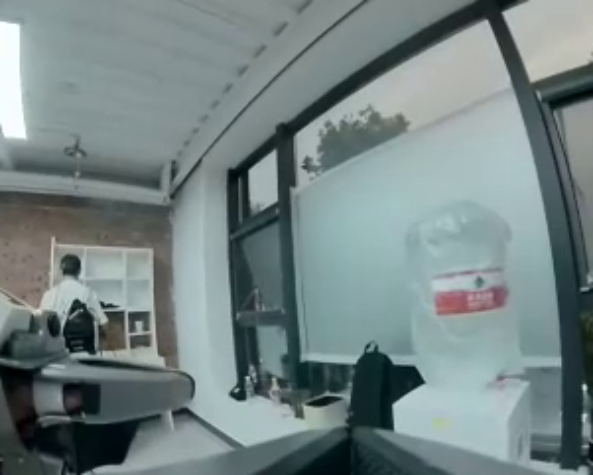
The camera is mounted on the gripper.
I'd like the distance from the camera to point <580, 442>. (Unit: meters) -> 0.597 meters
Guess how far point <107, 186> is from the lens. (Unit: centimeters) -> 292.0 centimeters
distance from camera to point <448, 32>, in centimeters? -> 134.5 centimeters
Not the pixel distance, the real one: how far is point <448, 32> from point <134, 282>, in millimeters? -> 3324 millimeters
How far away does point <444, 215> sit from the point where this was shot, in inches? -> 25.6 inches
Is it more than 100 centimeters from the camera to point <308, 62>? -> yes
